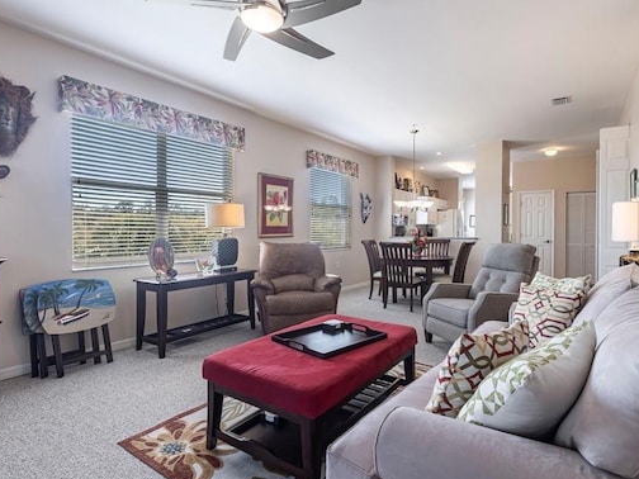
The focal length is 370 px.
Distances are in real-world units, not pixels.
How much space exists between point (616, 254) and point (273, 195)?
4163 mm

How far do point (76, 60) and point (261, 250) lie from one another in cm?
240

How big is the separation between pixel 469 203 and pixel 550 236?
3.83 m

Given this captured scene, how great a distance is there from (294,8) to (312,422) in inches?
83.3

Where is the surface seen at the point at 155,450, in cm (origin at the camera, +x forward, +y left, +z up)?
(187, 82, -105)

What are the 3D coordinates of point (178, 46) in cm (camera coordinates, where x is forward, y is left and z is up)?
(317, 119, 163)

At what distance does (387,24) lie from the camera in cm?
278

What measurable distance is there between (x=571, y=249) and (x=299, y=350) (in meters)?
7.47

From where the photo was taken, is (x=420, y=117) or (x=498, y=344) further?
(x=420, y=117)

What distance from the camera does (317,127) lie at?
5.57m

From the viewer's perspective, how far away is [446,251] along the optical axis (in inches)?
221

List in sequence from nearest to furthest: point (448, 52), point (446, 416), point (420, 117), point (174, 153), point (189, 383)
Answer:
point (446, 416) < point (189, 383) < point (448, 52) < point (174, 153) < point (420, 117)

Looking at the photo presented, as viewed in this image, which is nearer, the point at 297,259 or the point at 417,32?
the point at 417,32

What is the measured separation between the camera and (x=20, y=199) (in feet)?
9.51

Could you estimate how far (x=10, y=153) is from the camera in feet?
9.32

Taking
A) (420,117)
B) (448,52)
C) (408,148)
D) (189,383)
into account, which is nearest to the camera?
(189,383)

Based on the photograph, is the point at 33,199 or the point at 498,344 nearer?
the point at 498,344

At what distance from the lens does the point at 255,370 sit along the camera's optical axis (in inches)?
67.7

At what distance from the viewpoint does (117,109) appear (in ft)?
11.2

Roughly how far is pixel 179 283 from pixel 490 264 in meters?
3.05

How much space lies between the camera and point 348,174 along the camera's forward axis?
262 inches

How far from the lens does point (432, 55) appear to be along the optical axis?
3245mm

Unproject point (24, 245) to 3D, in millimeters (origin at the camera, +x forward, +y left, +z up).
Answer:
(2926, 2277, -44)
